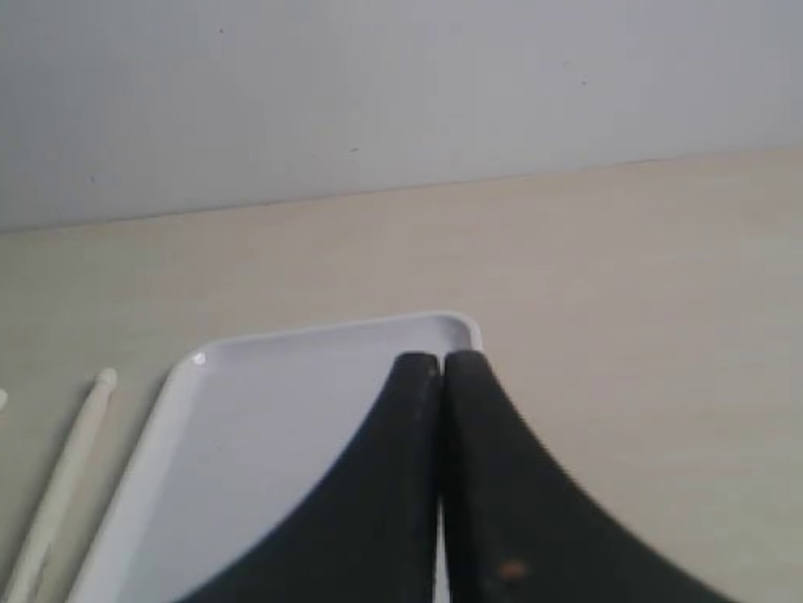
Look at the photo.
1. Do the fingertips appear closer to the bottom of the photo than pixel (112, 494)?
No.
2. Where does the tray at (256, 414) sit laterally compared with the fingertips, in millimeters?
101mm to the left.
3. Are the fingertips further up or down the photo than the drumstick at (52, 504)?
Up.
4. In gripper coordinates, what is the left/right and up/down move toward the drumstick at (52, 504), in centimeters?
19.5cm to the left, 21.7cm down.
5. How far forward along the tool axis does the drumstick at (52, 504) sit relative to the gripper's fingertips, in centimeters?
22.2cm.
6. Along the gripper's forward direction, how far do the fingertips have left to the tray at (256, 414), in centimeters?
27.5cm.
